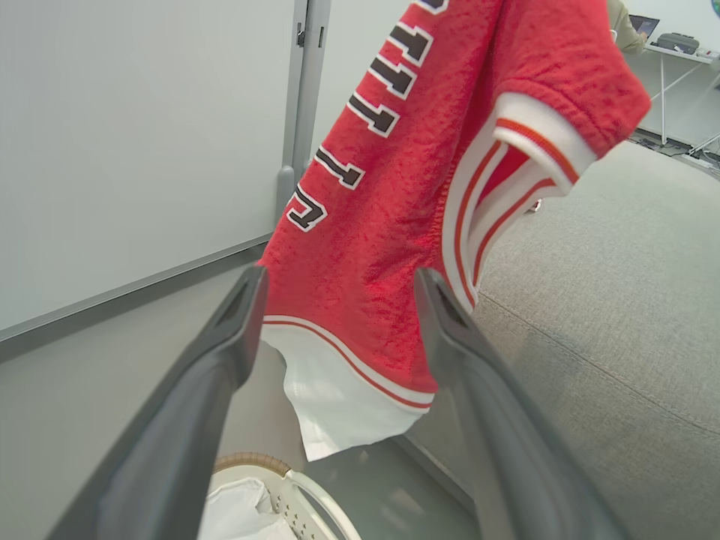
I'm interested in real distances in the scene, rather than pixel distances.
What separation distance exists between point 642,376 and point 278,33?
0.675 metres

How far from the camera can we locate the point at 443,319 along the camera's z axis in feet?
0.292

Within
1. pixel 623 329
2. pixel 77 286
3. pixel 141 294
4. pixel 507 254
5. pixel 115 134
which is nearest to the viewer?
pixel 623 329

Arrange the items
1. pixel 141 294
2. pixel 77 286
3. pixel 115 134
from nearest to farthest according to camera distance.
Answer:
1. pixel 115 134
2. pixel 77 286
3. pixel 141 294

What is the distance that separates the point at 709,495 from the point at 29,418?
763 millimetres

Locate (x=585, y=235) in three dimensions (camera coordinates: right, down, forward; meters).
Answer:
(0.270, -0.042, 0.453)

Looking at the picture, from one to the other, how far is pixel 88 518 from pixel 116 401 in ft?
1.952

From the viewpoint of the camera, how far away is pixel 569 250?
42.1 cm

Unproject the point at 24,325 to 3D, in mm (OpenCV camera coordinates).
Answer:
(-514, 87, 507)

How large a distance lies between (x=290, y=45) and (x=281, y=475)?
659mm

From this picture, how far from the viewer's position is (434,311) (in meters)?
0.093

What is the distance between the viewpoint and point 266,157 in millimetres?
704

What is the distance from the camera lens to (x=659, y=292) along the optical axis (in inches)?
15.37

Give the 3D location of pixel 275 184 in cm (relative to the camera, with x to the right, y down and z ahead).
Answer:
(-17.9, -18.3, 76.2)

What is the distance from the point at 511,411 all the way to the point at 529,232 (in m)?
0.412

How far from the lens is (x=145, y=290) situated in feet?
2.305

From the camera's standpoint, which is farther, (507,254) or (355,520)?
(355,520)

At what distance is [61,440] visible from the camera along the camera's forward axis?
1.497 ft

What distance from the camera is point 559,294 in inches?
14.63

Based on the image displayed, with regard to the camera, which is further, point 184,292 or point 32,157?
point 184,292

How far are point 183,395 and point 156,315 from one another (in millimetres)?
692

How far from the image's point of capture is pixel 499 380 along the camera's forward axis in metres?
0.073

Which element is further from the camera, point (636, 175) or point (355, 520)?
point (636, 175)
